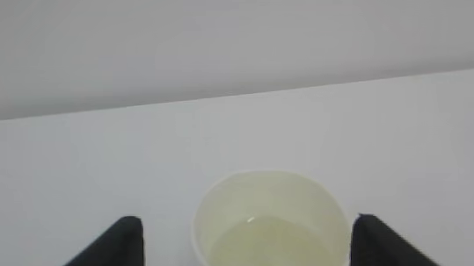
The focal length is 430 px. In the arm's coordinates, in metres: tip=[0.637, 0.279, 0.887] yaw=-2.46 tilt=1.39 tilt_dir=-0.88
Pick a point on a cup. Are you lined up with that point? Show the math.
Cup: pixel (272, 265)
Spot straight below the gripper: below the picture
Gap right in the picture ≈ 0.013 m
Gap up in the picture ≈ 0.073 m
Picture right, in the arm's axes = (cos(yaw), sin(yaw)) = (cos(-2.46), sin(-2.46)) = (-0.777, -0.630)
Picture up, in the arm's axes = (-sin(yaw), cos(yaw)) = (0.630, -0.777)
Move = gap right * picture right + gap up * picture up = 0.013 * (-0.777, -0.630) + 0.073 * (0.630, -0.777) = (0.036, -0.065) m
Target = tip + move = (0.637, 0.279) + (0.036, -0.065) = (0.673, 0.214) m
Distance to move = sqrt(0.036^2 + (-0.065)^2) = 0.074 m
Lined up (within 0.02 m)? 0.074 >= 0.02, so no
